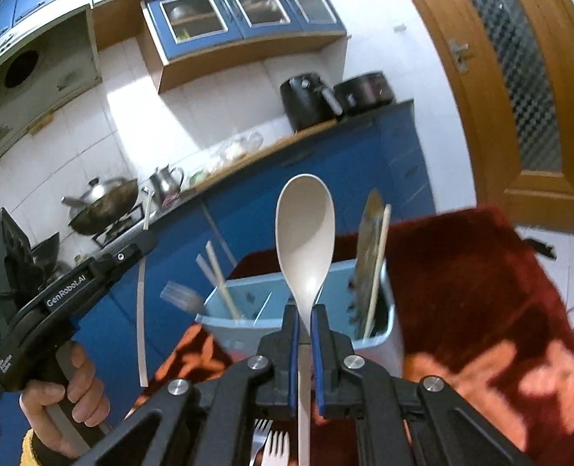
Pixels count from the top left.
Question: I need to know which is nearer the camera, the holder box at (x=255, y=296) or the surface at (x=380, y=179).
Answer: Closer: the holder box at (x=255, y=296)

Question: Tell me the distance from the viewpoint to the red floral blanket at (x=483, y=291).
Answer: Around 22.9 cm.

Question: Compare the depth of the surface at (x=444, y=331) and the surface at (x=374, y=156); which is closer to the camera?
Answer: The nearer one is the surface at (x=444, y=331).

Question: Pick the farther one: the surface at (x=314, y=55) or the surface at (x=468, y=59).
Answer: The surface at (x=314, y=55) is deeper.

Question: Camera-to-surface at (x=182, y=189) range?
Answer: Roughly 113.3 cm.

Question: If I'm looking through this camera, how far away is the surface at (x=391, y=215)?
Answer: About 121.2 cm from the camera.

